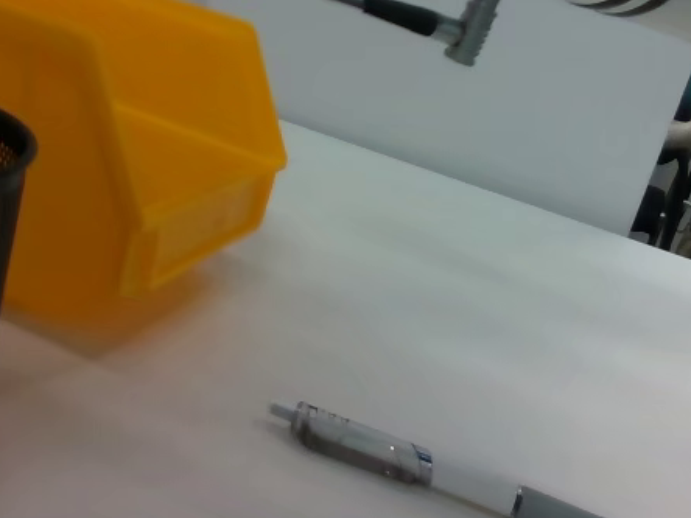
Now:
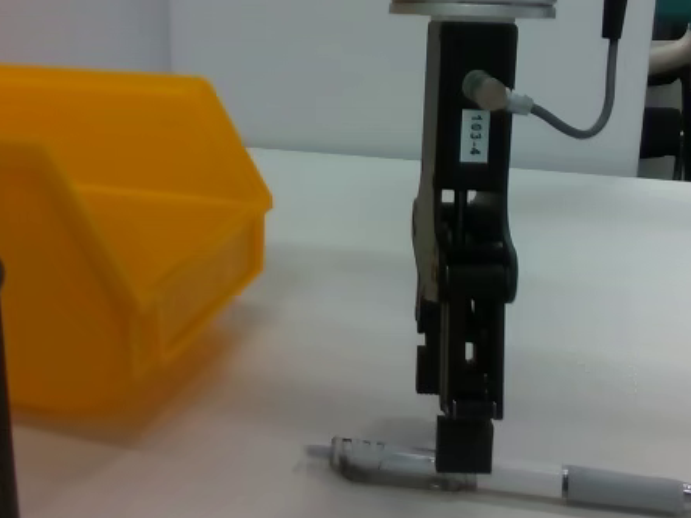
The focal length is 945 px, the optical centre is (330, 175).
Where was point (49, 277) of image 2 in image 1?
[63, 174]
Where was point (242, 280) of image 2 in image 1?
[240, 231]
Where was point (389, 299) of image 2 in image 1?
[373, 289]
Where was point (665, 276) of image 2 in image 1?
[641, 336]
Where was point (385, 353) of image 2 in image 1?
[360, 338]
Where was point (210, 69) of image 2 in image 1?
hidden
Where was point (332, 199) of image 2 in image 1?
[332, 182]
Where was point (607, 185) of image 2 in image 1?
[599, 238]
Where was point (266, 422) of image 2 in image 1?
[235, 372]
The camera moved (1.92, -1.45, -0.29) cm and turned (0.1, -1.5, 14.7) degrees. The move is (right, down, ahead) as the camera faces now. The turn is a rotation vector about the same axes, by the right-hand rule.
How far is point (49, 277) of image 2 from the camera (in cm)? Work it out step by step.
Same point in image 1: (63, 174)
Lens distortion: small
Without the rotation = (63, 174) rotated by (-0.1, 1.5, -14.7) degrees = (98, 240)
Parallax in x = 98 - 49 = 49 px
Pixels from centre = 98 - 330 = -232 px
Depth = (focal length * move right - pixels from centre * move ahead) / parallax = (945 * 1.92 - (-232) * (-0.29)) / 49 = (1814.4 - 67.28) / 49 = 1747.12 / 49 = 35.7 cm
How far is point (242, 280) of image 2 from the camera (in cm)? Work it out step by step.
Same point in image 1: (240, 231)
Lens distortion: small
Without the rotation = (240, 231) rotated by (-0.1, 1.5, -14.7) degrees = (282, 250)
Parallax in x = 282 - 242 = 40 px
Pixels from centre = 282 - 330 = -48 px
Depth = (focal length * move right - pixels from centre * move ahead) / parallax = (945 * 1.92 - (-48) * (-0.29)) / 40 = (1814.4 - 13.92) / 40 = 1800.48 / 40 = 45.0 cm
